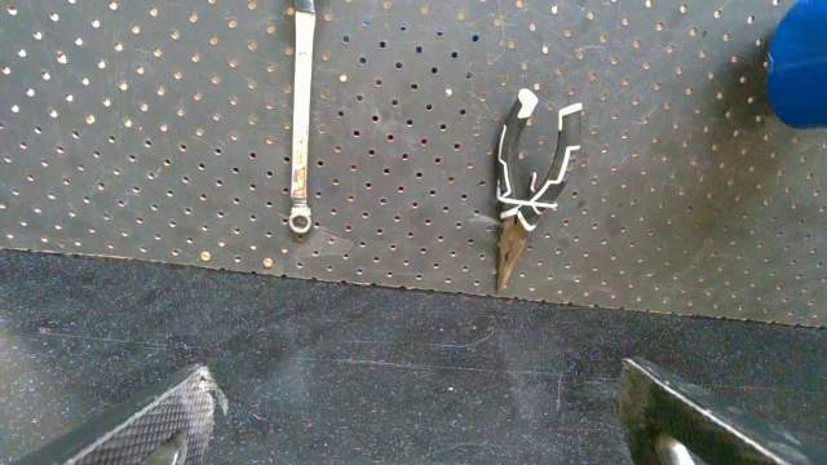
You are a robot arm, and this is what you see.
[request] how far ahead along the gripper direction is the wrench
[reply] 240 millimetres
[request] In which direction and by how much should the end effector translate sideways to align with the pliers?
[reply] 82 millimetres to the right
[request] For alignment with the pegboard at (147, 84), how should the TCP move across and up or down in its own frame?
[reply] 202 millimetres to the left; 36 millimetres up
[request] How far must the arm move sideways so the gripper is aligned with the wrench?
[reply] 103 millimetres to the left
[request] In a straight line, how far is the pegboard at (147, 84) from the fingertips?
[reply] 313 millimetres
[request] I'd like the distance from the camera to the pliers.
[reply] 336 millimetres
